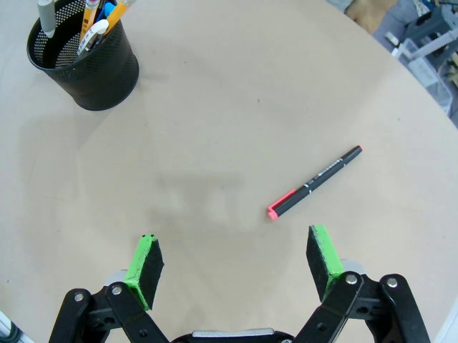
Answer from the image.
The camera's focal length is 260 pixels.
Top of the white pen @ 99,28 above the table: 113 millimeters
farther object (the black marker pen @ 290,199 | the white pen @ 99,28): the black marker pen
